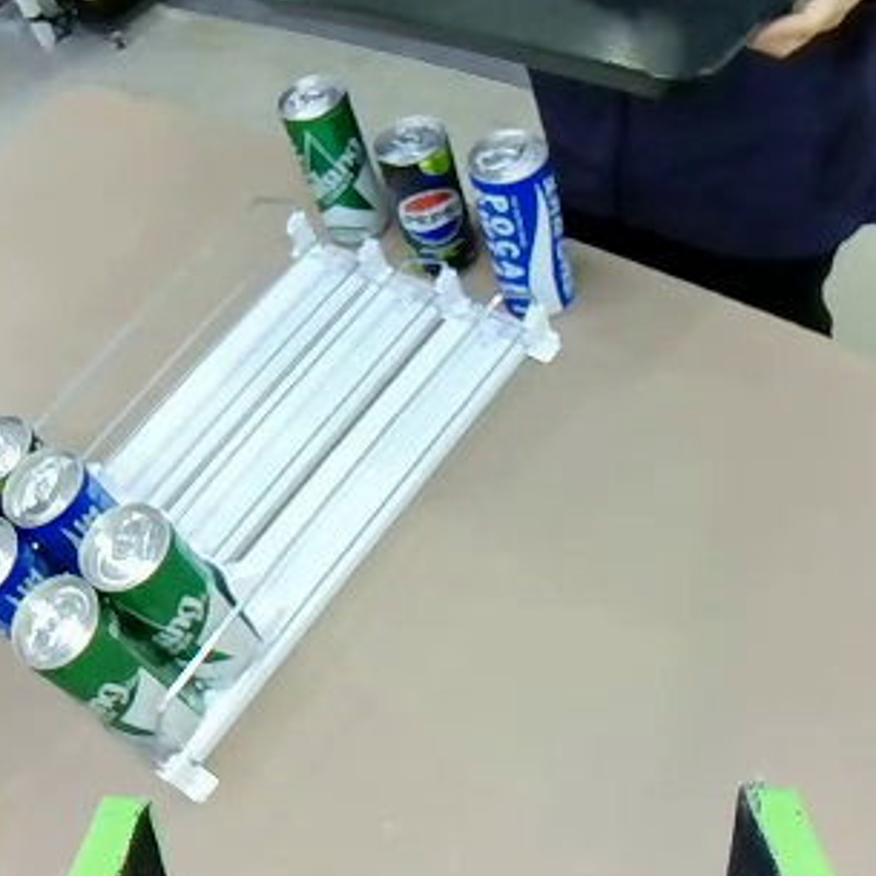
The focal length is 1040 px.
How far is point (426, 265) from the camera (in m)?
0.754
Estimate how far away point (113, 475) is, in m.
0.715
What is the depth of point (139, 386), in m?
0.767
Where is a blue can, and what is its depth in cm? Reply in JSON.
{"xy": [512, 179], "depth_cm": 61.7}
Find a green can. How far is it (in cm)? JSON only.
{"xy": [314, 107], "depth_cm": 70.1}
